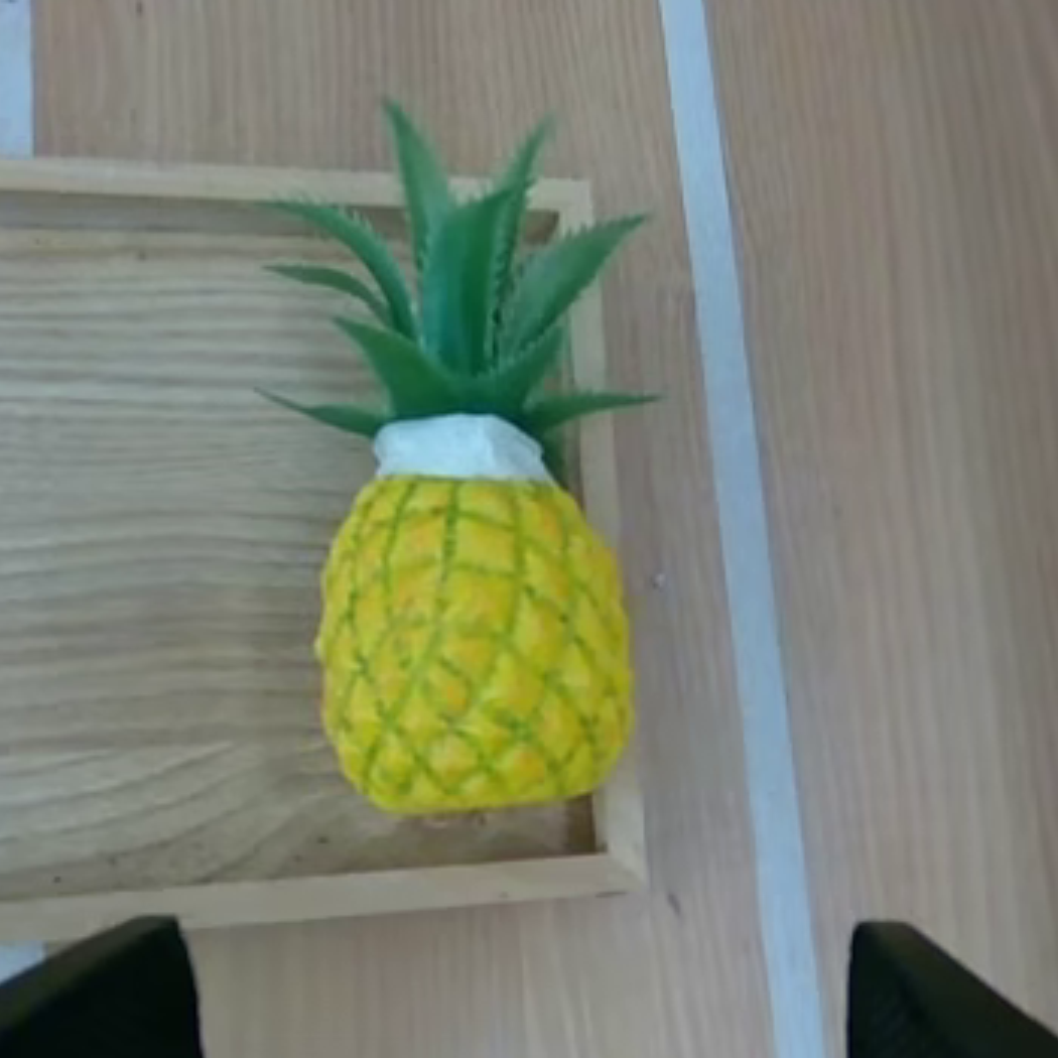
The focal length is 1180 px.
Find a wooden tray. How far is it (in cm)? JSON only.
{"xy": [4, 536], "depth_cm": 24.3}
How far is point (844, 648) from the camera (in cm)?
28.9
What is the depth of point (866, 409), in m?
0.301
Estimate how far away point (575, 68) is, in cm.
29.9
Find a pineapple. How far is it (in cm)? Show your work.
Position in the image: (476, 615)
Edge pixels: (433, 810), (467, 197)
Size in pixels = sqrt((467 - 433)^2 + (810 - 197)^2) = 614 px
True size: about 11.1 cm
Depth = focal length * true size / size in pixels = 1180 * 11.1 / 614 = 21.3 cm
